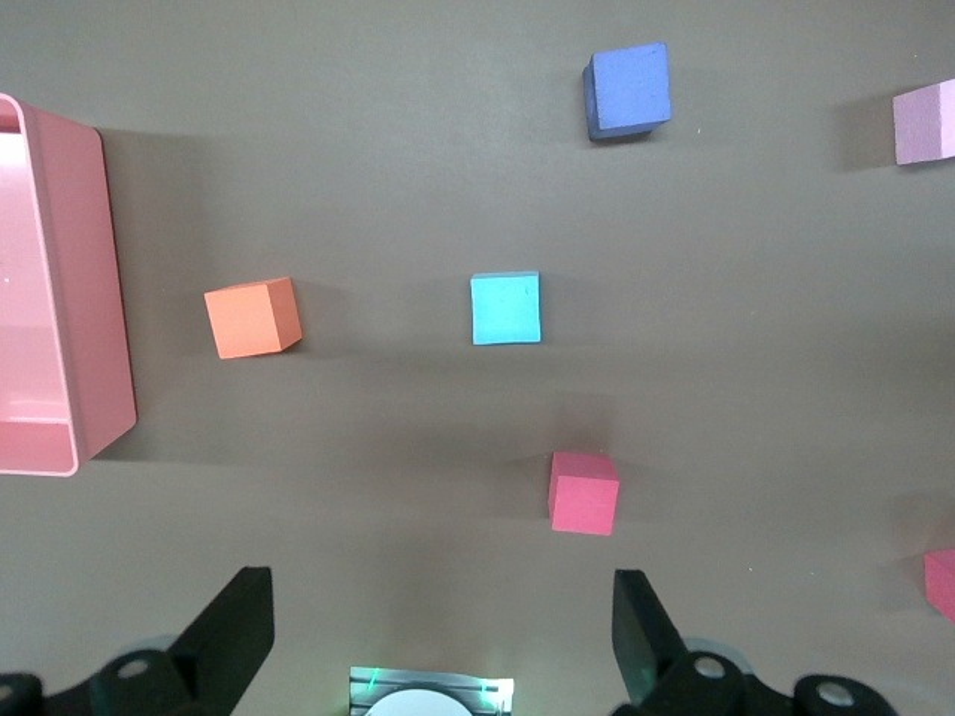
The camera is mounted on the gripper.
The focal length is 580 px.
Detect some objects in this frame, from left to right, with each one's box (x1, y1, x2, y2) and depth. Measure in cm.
- pink plastic bin: [0, 94, 136, 477], 49.7 cm
- orange cube: [204, 277, 303, 359], 52.2 cm
- blue cube: [470, 271, 542, 345], 51.2 cm
- pink cube: [549, 452, 619, 536], 55.0 cm
- blue cube: [583, 43, 671, 142], 46.4 cm
- pink cube: [894, 79, 955, 166], 48.0 cm

